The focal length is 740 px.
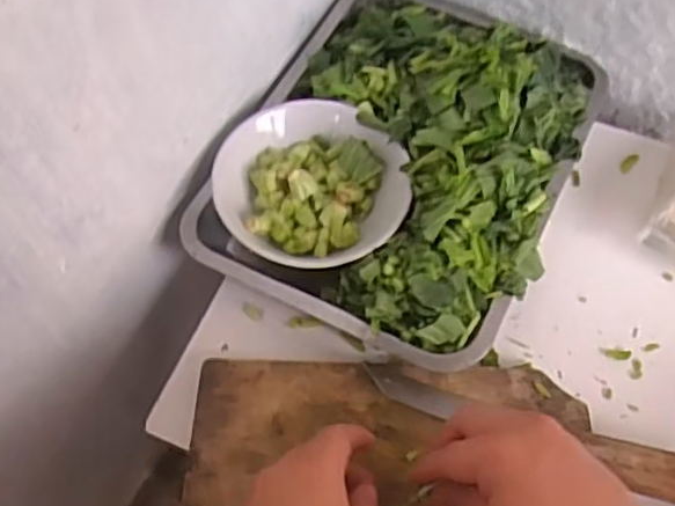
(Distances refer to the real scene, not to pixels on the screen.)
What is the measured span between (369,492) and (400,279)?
5.87 inches

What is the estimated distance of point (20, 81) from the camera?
36.9cm

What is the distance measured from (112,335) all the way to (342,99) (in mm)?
277

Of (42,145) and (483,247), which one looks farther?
(483,247)

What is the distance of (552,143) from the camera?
2.001 ft

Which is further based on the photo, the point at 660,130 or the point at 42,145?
the point at 660,130

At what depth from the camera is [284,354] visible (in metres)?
0.574

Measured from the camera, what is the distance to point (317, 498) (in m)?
0.406

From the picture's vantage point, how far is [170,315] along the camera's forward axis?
2.309 ft

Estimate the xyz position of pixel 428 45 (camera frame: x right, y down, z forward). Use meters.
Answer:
(0.074, -0.167, 0.599)

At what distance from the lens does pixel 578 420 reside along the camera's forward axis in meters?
0.528

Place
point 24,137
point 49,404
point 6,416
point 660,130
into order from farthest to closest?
point 660,130 → point 49,404 → point 6,416 → point 24,137

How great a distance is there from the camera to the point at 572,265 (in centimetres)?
60.3

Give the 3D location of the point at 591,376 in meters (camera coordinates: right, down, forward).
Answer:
(0.190, 0.093, 0.561)

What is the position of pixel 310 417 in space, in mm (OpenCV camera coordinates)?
(-19, 118, 531)

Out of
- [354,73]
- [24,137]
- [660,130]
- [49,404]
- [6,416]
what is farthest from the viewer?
[660,130]

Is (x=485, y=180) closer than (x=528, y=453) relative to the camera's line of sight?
No

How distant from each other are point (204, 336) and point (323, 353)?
9.4 cm

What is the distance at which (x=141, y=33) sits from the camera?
1.439 ft

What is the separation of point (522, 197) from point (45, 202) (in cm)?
34.5

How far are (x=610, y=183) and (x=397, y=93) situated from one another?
0.203 meters

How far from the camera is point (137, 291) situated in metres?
0.614

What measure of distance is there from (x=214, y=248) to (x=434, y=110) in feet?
0.669
